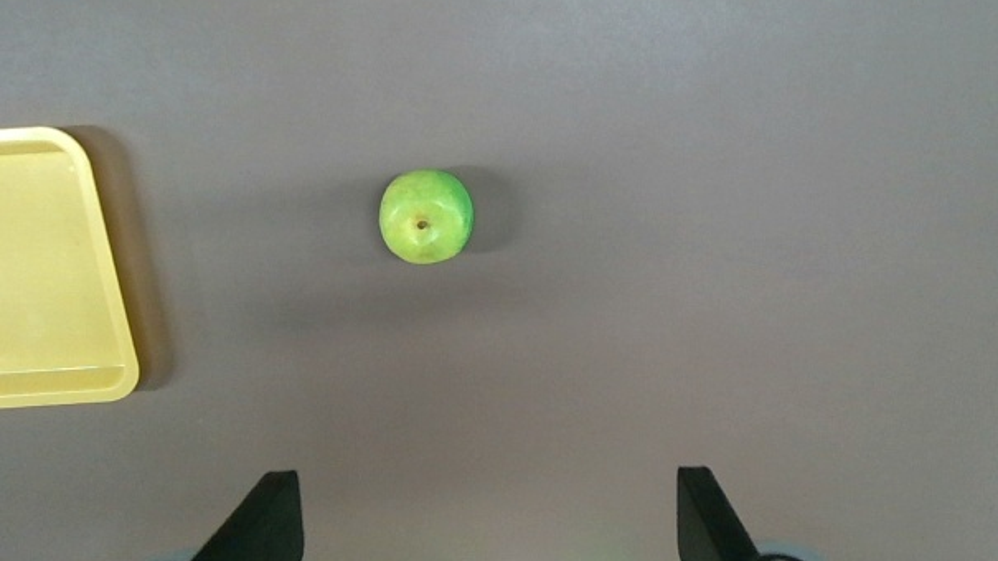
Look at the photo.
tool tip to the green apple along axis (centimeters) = 37.5
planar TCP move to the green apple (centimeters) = left 7.3; up 5.2
